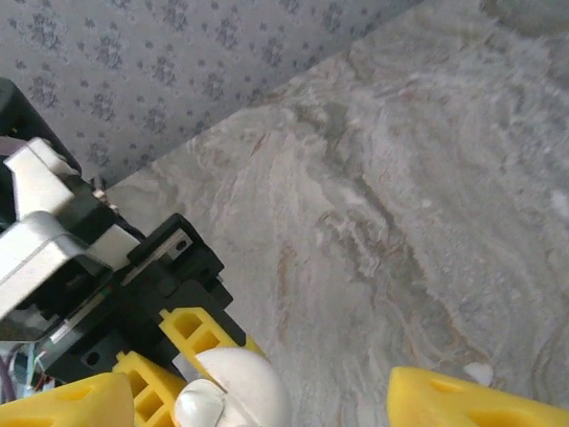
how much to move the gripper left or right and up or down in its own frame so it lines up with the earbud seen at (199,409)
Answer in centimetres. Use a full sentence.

The sideways and vertical offset from the gripper's axis to the earbud seen at (199,409) is 2.2 cm left and 5.1 cm down.

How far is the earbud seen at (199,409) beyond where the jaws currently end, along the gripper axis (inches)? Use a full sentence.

The axial distance from the jaws to the earbud seen at (199,409) is 1.6 in.

